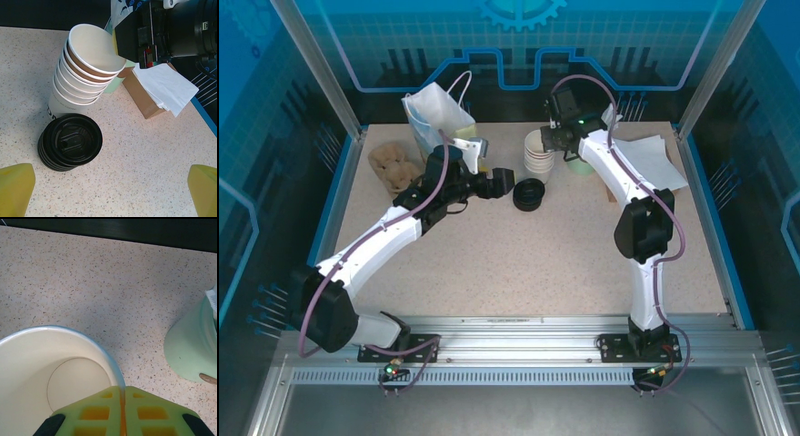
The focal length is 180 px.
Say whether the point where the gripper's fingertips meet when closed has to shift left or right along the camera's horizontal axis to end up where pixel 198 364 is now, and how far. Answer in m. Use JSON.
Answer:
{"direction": "right", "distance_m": 0.086}

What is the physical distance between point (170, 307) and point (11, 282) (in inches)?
11.38

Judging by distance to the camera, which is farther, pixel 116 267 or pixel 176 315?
pixel 116 267

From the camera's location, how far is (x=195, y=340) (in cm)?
16.5

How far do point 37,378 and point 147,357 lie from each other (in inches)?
7.32

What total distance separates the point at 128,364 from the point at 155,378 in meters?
0.05

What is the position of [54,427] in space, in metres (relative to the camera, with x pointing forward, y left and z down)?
(0.056, 0.017, 0.031)

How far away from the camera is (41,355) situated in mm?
127

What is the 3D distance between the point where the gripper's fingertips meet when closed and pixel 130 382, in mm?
191

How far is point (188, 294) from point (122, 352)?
15.6 cm

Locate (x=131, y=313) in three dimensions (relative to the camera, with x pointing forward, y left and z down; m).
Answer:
(0.304, -0.040, -0.024)

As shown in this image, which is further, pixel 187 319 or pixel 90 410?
pixel 187 319

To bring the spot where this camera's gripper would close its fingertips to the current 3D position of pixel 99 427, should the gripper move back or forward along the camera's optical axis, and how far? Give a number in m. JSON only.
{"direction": "back", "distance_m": 0.035}

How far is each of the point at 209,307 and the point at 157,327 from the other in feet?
0.51

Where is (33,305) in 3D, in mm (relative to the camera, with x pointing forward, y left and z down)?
(318, 131, -38)

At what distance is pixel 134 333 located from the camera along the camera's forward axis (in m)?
0.29

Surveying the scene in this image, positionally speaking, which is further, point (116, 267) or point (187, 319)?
point (116, 267)

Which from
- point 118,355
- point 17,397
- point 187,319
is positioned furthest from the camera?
point 118,355

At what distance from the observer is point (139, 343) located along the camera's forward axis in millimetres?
290

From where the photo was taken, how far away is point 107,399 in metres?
0.07

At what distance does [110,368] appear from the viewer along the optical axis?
0.09 m

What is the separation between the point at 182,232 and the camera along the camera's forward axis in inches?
11.84

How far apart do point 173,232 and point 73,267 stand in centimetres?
19.0

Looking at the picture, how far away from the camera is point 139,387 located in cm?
27.2

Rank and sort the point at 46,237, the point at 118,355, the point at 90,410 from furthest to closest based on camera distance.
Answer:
the point at 46,237, the point at 118,355, the point at 90,410

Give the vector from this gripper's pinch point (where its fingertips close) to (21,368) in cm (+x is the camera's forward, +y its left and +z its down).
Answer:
(2.8, 6.5, -0.9)

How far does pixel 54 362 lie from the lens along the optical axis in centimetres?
14.6
